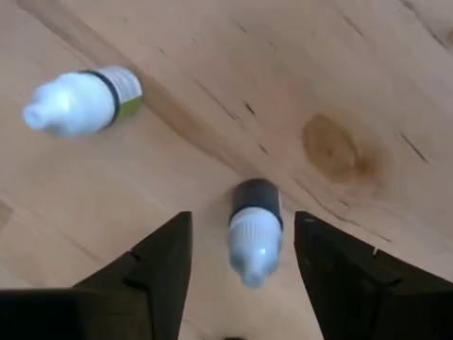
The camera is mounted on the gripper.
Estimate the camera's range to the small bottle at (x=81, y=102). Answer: Its depth is about 8.2 cm.
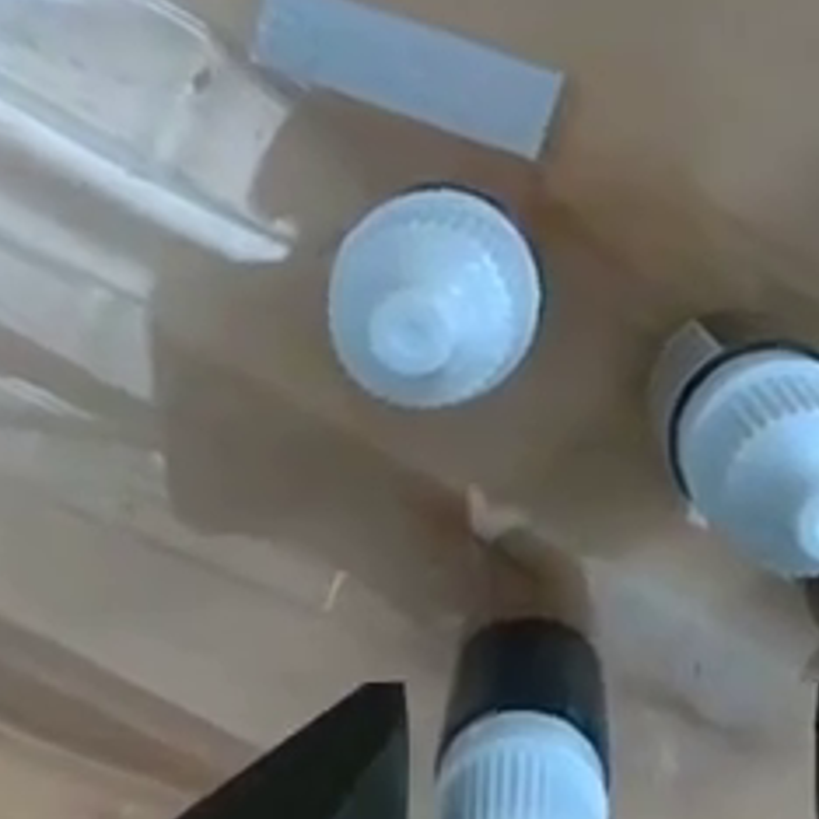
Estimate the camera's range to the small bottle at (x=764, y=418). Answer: Its depth is about 9.2 cm.
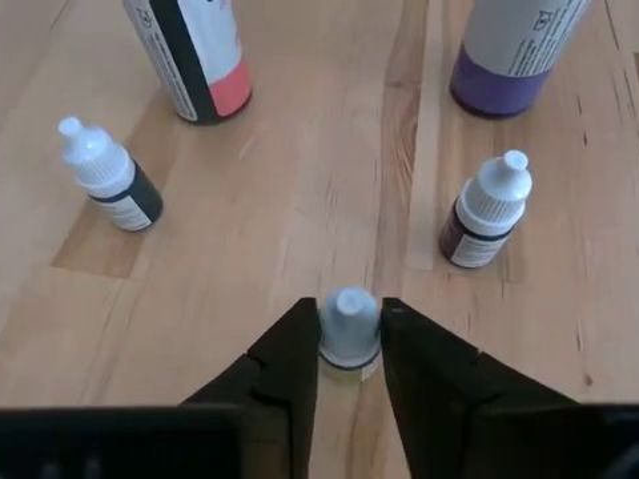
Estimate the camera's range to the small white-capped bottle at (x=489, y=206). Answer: Its depth is about 11.5 cm.
